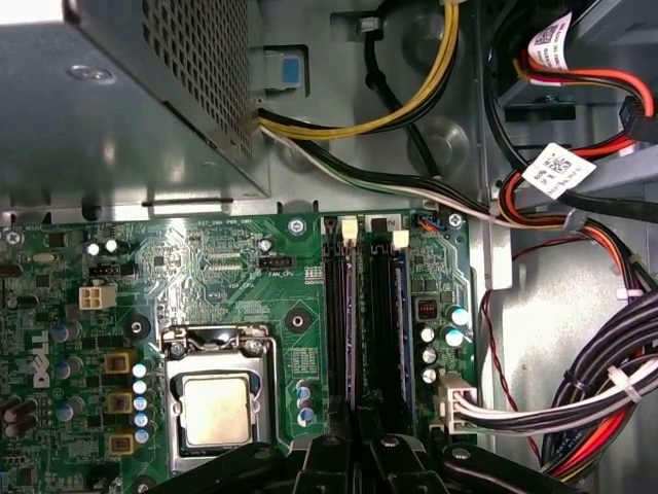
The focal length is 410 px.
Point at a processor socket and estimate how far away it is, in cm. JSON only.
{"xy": [217, 407], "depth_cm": 18.3}
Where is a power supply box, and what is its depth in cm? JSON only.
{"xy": [114, 93], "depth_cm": 6.8}
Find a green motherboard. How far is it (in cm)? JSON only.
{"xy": [207, 258], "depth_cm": 19.0}
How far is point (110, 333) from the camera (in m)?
0.189
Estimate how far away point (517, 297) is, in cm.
20.1
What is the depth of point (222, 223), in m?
0.190
